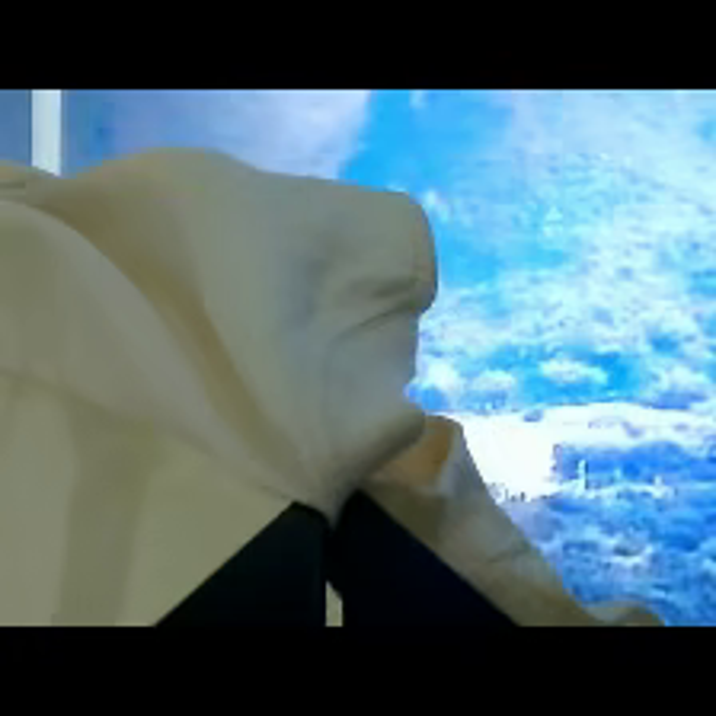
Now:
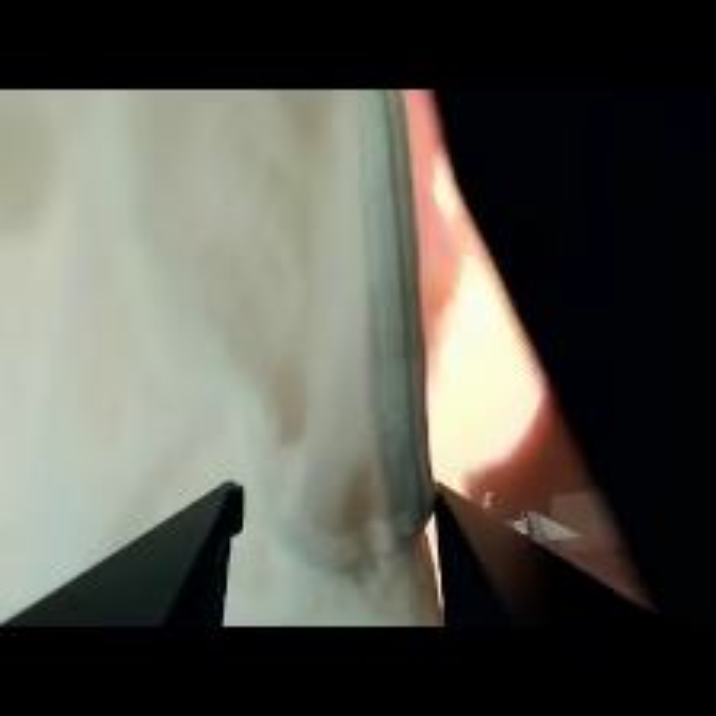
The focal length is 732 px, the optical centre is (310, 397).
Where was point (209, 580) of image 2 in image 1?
on the gripper
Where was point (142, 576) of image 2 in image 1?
on the gripper
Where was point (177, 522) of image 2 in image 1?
on the gripper
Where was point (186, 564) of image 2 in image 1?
on the gripper
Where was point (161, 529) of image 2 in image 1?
on the gripper
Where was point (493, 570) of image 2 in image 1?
on the gripper
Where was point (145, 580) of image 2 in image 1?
on the gripper
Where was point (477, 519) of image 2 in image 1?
on the gripper
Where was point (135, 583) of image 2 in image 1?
on the gripper
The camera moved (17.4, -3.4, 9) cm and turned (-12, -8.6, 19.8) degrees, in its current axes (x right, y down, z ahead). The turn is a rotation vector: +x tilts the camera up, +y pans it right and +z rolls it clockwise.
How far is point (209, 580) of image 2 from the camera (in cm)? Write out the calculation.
Same point in image 1: it moves with the camera, so can't triangulate
Estimated depth ≈ 14.2 cm
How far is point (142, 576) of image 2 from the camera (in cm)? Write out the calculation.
Same point in image 1: it moves with the camera, so can't triangulate
Estimated depth ≈ 11.7 cm
